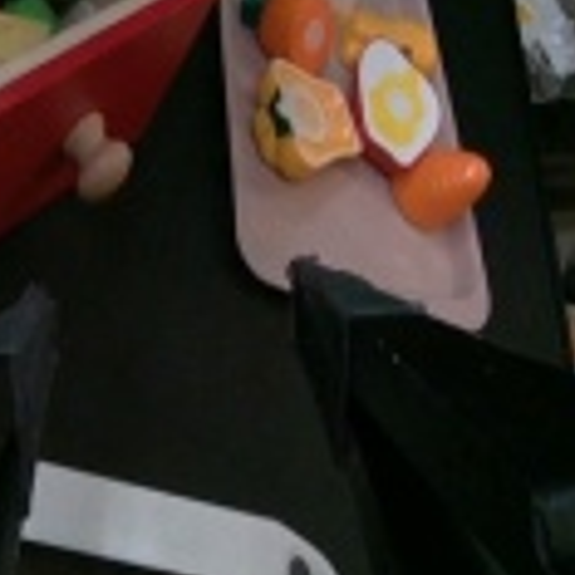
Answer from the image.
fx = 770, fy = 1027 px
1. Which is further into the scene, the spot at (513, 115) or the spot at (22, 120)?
The spot at (513, 115)
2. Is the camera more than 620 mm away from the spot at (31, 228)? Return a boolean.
False
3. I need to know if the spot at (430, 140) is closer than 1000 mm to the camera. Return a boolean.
True
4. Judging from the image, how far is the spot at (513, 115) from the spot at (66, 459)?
About 358 mm
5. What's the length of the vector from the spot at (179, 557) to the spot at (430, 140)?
About 225 mm
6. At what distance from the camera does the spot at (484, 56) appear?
About 540 mm
